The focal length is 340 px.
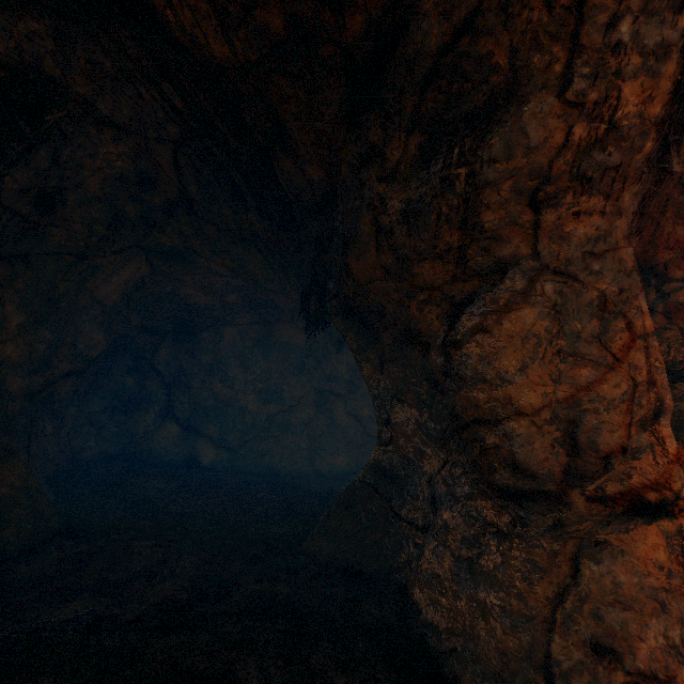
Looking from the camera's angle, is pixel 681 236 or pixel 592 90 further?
pixel 681 236

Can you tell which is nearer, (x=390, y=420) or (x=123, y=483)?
(x=390, y=420)

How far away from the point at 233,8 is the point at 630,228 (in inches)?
138

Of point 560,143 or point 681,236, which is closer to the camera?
point 560,143

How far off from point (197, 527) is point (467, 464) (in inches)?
156

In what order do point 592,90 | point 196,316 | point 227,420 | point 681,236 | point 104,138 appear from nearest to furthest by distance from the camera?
point 592,90
point 681,236
point 104,138
point 196,316
point 227,420

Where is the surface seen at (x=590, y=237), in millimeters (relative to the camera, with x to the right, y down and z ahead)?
(1978, -830, 2723)

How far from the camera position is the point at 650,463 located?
251cm

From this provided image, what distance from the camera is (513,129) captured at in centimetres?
247

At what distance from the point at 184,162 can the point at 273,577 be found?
5.33 metres

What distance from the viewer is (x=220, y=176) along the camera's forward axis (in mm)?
5062

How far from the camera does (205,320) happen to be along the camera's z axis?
348 inches

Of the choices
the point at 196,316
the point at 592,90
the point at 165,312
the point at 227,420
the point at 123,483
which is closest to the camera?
the point at 592,90

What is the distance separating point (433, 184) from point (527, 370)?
1.75 m

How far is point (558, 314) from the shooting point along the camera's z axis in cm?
275

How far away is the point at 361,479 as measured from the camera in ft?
16.6

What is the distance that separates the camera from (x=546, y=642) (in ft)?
7.16

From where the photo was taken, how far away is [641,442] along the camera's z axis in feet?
8.38

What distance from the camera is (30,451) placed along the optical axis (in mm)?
5574

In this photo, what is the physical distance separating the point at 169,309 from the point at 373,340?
5204 mm

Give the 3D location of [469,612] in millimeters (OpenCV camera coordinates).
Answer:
(974, 2067, 2609)

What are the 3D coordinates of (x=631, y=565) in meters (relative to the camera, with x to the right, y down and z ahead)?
(1.93, 1.50, 2.29)

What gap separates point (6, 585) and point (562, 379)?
17.4 ft
